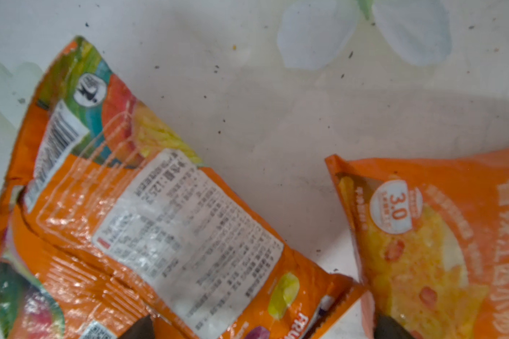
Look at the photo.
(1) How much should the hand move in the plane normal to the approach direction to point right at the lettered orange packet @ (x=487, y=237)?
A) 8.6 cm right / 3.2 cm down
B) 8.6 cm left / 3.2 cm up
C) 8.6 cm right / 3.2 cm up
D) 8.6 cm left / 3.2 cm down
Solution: C) 8.6 cm right / 3.2 cm up
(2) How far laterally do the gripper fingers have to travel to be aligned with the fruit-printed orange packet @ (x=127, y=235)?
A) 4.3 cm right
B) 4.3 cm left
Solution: B) 4.3 cm left
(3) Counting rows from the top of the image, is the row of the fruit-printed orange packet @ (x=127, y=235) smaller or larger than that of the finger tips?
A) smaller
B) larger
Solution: A) smaller
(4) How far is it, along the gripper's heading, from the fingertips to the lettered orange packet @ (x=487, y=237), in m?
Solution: 0.013 m
